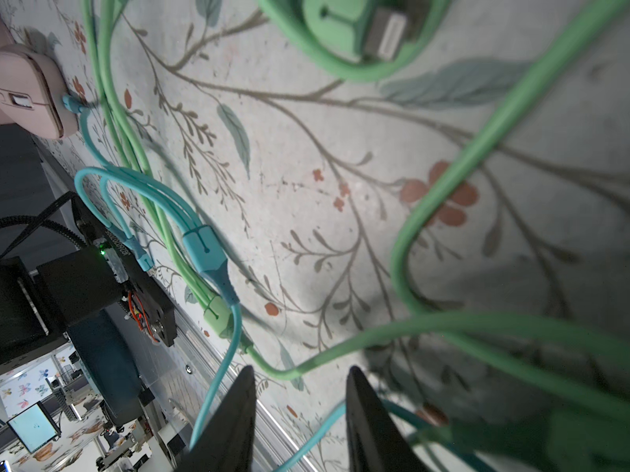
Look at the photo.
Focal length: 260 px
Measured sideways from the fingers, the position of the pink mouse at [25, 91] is 20 cm to the left.
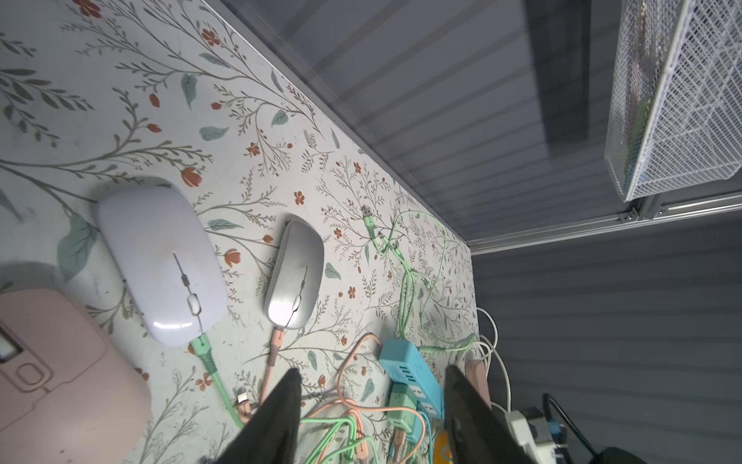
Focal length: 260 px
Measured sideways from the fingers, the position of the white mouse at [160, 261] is 15 cm to the left.
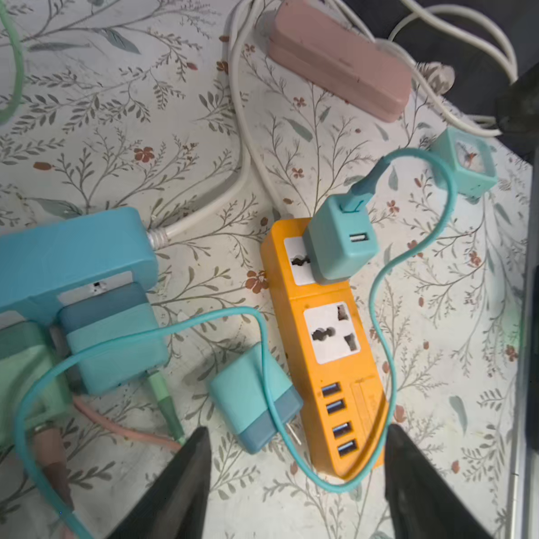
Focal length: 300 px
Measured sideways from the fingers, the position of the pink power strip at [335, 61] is 4 cm to the right.
